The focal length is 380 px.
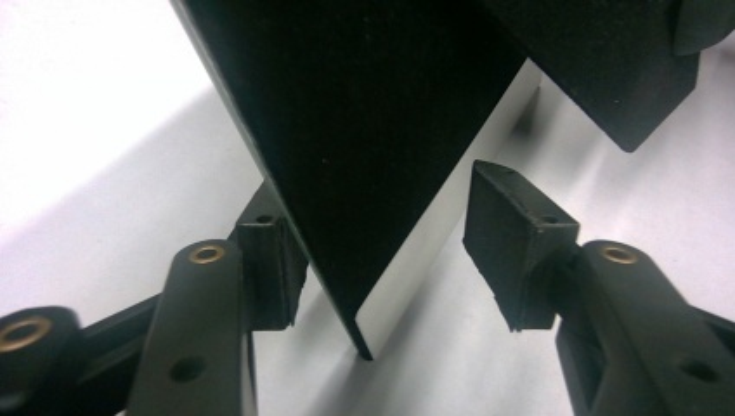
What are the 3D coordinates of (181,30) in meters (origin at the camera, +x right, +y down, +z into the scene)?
(-0.092, -0.088, 0.184)

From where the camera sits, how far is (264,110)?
61 millimetres

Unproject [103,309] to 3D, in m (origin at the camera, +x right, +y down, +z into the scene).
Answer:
(-0.079, 0.030, 0.111)

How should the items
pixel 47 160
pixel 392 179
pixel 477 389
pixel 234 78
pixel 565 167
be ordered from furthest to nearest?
pixel 565 167 → pixel 47 160 → pixel 477 389 → pixel 392 179 → pixel 234 78

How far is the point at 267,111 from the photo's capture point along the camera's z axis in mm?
61

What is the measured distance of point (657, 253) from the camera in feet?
0.467

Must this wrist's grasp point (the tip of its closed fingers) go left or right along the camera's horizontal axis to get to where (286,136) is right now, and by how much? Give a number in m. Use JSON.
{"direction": "left", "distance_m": 0.019}

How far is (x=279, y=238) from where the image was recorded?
0.249ft

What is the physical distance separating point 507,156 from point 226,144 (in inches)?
4.59

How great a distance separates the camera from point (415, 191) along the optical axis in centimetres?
9.7

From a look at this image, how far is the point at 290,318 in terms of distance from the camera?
82 millimetres

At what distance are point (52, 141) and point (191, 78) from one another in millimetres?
58

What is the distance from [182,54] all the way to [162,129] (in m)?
0.047

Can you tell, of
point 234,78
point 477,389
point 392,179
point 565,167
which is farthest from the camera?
point 565,167

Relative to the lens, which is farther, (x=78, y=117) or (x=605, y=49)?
(x=78, y=117)

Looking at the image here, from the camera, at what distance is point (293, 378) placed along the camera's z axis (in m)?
0.106

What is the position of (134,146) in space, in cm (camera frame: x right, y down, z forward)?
(-9.0, -2.4, 14.4)

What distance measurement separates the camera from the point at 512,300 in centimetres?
8.8

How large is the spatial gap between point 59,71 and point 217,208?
0.102 meters

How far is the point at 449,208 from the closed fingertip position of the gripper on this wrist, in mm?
26

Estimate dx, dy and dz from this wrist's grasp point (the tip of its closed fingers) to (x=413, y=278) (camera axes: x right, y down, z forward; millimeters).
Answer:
(10, 27, 10)

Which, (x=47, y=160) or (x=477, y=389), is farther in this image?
(x=47, y=160)

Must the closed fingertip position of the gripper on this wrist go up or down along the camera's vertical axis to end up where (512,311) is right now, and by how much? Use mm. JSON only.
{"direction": "down", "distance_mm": 29}

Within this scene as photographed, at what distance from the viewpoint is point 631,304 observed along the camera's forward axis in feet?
0.202

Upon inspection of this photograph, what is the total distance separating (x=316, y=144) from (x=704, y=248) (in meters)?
0.163

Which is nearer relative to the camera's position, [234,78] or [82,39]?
[234,78]

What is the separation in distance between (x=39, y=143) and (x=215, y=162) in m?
0.066
